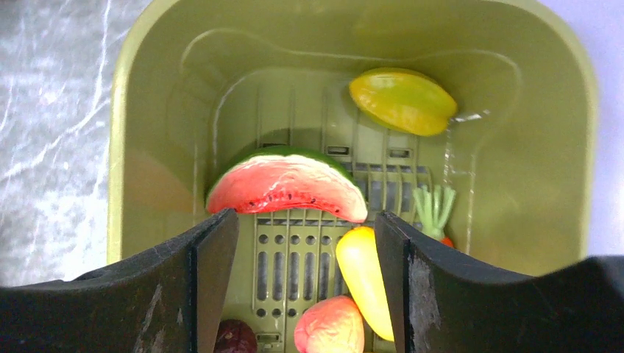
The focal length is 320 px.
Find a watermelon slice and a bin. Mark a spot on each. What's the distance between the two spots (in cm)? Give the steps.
Watermelon slice: at (285, 178), depth ≈ 28.2 cm
Bin: at (237, 69), depth ≈ 28.1 cm
Gap in the image plane ≈ 10.5 cm
Depth gap = 28.2 - 28.1 = 0.1 cm
Distance = √(gap in the image plane² + depth gap²) = √(10.5² + 0.1²) = 10.5 cm
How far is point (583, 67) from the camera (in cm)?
18.6
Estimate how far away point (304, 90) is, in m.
0.32
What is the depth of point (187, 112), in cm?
24.5
